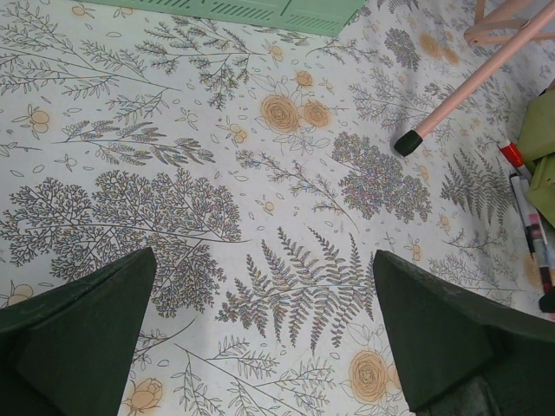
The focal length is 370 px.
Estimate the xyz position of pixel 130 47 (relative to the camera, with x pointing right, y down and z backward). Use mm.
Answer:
(-117, -128, -293)

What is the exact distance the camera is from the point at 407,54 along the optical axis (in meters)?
0.47

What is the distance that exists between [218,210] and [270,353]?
11.3cm

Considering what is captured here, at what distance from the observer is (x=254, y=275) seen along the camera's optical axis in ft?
0.93

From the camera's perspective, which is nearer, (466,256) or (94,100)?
(94,100)

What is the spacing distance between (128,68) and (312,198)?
0.18m

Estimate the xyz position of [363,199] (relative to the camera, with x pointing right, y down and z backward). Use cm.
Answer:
(8.2, -0.8, -36.0)

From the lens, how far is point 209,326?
0.836 ft

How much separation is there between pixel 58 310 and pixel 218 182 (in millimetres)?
215

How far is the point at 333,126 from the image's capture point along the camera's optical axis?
1.220ft

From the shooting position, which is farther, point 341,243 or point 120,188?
point 341,243

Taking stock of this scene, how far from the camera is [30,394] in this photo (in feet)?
0.23

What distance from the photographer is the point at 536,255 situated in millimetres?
457

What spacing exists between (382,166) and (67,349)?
34.9cm

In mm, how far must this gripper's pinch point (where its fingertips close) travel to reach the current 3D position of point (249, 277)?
135

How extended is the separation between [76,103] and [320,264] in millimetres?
222

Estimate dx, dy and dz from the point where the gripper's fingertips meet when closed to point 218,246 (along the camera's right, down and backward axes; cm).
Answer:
(-3.8, 0.8, -12.8)

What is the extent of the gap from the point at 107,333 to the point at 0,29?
25.8cm

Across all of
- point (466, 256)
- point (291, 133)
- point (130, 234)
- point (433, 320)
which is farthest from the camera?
point (466, 256)

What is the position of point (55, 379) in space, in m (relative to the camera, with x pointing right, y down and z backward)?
(-0.049, 0.038, -0.079)

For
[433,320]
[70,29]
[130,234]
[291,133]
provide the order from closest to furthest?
[433,320], [130,234], [70,29], [291,133]

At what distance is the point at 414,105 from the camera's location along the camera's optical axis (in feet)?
1.47

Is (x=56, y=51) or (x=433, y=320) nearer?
(x=433, y=320)

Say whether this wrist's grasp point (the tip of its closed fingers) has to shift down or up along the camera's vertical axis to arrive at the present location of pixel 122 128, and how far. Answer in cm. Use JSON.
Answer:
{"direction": "up", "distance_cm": 7.8}

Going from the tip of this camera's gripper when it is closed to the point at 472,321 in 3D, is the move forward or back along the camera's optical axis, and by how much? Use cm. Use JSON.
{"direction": "back", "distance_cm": 6.9}

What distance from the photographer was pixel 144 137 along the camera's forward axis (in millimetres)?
275

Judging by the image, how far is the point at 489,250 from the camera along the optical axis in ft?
1.40
